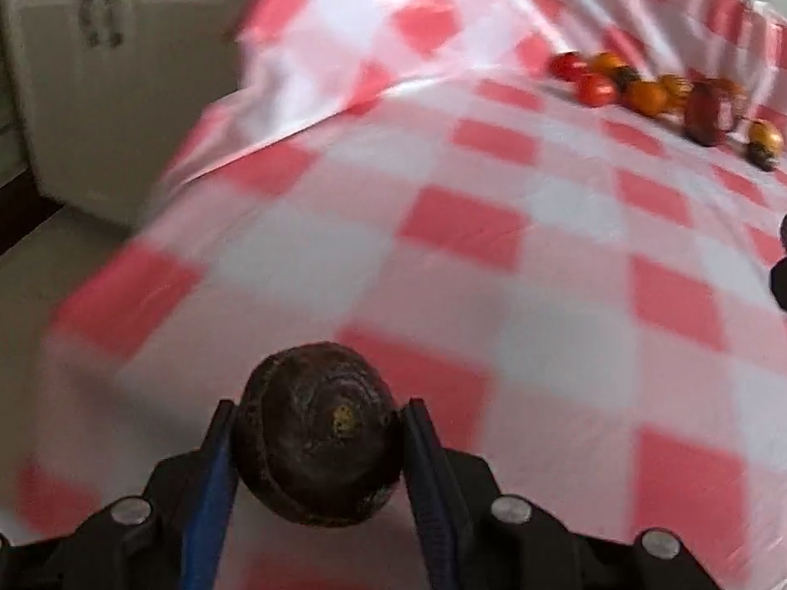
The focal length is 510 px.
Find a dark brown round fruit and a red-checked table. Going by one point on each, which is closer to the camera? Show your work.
Dark brown round fruit: pixel (323, 433), depth ~ 10.5 cm
Red-checked table: pixel (534, 259), depth ~ 22.0 cm
Compare the depths: 10.5 < 22.0
Closer to the camera: dark brown round fruit
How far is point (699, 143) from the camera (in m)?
0.39
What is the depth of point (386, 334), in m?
0.18
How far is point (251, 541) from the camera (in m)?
0.16
